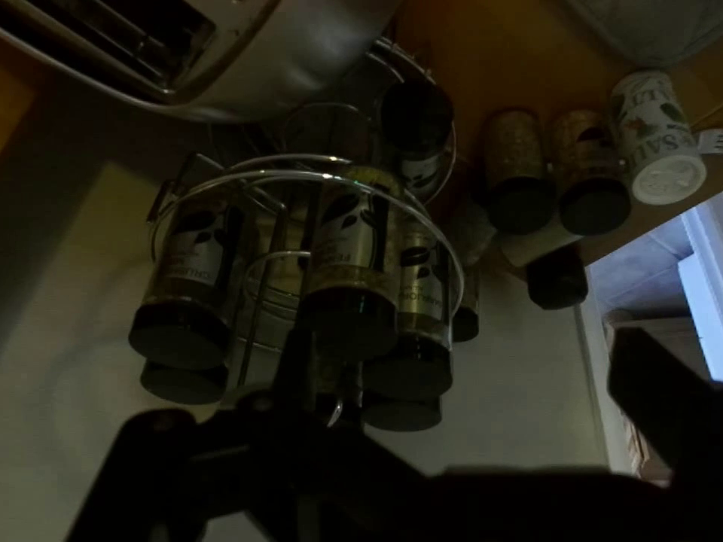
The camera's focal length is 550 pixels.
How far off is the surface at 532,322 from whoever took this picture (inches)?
23.7
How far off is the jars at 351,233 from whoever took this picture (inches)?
9.6
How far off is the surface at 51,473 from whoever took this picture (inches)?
11.3
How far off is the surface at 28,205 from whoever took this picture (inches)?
13.4
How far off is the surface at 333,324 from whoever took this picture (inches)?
9.0
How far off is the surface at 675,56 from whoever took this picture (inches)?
14.0
